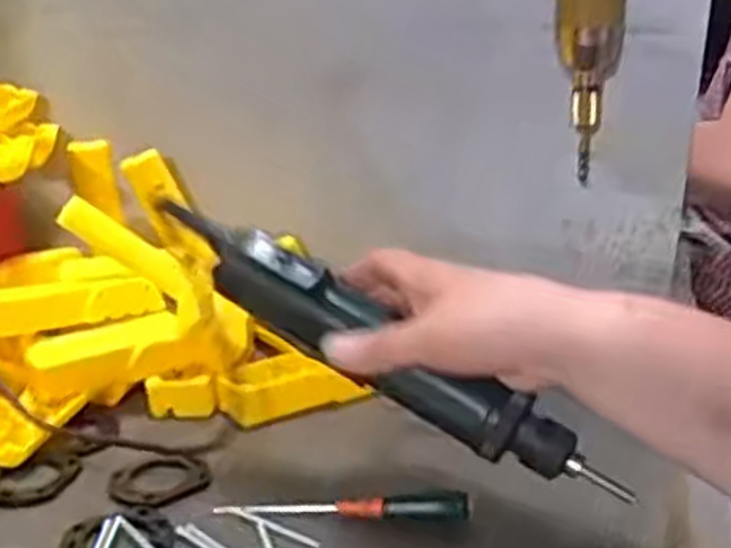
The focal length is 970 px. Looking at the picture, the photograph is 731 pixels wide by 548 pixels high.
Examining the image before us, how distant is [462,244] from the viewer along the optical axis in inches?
28.54

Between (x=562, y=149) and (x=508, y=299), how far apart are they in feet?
0.832

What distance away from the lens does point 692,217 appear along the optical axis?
4.110 ft

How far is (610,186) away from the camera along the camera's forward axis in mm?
677

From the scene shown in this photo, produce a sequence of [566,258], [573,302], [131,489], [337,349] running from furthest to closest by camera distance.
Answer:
[566,258], [131,489], [337,349], [573,302]

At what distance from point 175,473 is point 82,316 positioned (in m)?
0.145

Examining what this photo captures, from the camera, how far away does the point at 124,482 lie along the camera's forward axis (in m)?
0.562

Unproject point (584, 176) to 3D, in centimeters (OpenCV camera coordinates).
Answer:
(15.2, -6.6, 67.6)

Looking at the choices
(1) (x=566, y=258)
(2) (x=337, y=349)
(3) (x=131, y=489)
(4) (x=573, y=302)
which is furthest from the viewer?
(1) (x=566, y=258)

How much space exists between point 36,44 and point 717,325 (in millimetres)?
558

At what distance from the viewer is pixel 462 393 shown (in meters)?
0.486

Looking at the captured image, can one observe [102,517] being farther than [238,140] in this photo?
No

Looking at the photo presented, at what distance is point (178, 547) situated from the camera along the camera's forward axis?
50.1 cm

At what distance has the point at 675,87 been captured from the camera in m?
0.654

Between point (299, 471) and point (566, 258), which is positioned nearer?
point (299, 471)

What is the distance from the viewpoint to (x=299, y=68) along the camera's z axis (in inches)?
27.10

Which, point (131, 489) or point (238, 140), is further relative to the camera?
point (238, 140)

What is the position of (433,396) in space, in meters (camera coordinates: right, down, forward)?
(0.035, 0.063, 0.489)

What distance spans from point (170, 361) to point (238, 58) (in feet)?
0.731

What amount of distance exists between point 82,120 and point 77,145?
2.2 cm

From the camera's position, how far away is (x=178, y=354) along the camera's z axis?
0.634 m

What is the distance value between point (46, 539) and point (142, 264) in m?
0.230

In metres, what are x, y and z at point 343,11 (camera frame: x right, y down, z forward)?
(-0.015, -0.182, 0.699)
